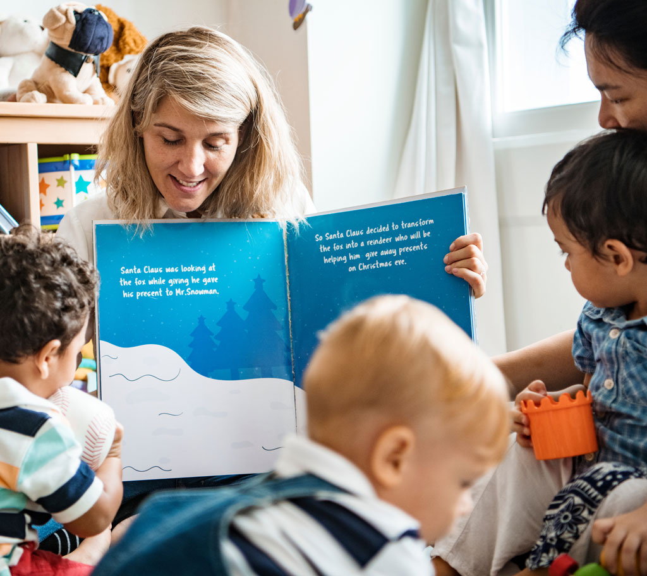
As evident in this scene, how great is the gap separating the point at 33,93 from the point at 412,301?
155cm

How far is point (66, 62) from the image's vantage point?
6.32ft

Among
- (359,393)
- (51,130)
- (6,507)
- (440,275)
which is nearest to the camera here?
(359,393)

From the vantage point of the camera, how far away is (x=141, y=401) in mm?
1300

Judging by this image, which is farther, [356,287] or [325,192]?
[325,192]

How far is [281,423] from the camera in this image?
1354 mm

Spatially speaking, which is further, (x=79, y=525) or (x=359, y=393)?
(x=79, y=525)

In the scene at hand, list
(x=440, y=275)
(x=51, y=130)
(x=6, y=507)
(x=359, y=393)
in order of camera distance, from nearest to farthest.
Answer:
(x=359, y=393) → (x=6, y=507) → (x=440, y=275) → (x=51, y=130)

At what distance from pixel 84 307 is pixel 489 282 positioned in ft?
4.29

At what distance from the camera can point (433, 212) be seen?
49.0 inches

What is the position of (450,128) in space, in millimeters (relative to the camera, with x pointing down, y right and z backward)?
(-469, 374, -2102)

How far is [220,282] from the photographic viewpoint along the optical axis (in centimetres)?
135

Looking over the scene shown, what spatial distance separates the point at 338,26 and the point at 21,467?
5.37 ft

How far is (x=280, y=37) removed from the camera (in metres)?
2.23

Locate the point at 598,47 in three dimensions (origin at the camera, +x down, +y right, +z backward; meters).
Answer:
(-0.35, 0.41, -1.05)

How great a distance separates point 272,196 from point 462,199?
16.3 inches

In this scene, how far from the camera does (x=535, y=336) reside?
6.73 feet

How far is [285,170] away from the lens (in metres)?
1.50

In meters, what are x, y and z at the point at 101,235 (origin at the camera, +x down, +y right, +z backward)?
(-0.10, -0.41, -1.32)

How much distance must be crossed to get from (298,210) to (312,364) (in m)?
0.90

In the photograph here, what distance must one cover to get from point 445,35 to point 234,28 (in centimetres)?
79

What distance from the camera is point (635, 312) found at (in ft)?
3.42

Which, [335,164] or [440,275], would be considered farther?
[335,164]
